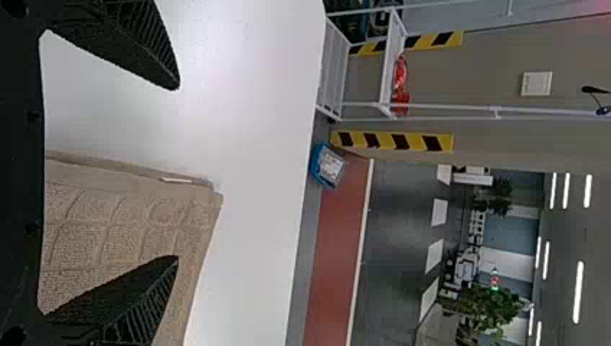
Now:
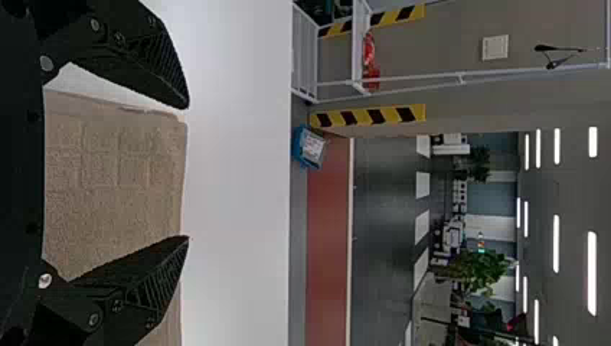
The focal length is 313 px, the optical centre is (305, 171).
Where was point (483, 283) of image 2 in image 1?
[494, 323]
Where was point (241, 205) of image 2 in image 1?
[240, 259]
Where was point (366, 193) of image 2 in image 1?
[380, 217]
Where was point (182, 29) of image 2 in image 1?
[191, 52]
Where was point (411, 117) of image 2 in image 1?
[437, 147]
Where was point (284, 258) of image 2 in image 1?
[285, 317]
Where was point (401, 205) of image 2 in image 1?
[415, 231]
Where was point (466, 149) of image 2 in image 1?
[488, 180]
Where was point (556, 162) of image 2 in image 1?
[586, 205]
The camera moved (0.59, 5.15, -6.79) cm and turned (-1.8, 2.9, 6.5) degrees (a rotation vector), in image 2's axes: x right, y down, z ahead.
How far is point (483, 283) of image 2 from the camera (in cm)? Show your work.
In image 1: (494, 323)
Lens distortion: small
Without the rotation = (494, 323) rotated by (1.8, -2.9, -6.5) degrees = (485, 286)
Shift in y = 286 − 283 = 3 px, too small to triangulate
Depth ≈ 769.7 cm
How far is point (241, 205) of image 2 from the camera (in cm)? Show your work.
In image 1: (240, 259)
Lens distortion: small
Without the rotation = (240, 259) rotated by (1.8, -2.9, -6.5) degrees = (234, 257)
Shift in y = 257 − 205 = 52 px
Pixels from centre = 257 − 171 = 86 px
Depth = (focal length × move down − pixels from centre × move ahead) / shift = (313 × 5.15 − 86 × (-6.79)) / 52 = (1611.95 − (-583.94)) / 52 = 2195.89 / 52 = 42.2 cm
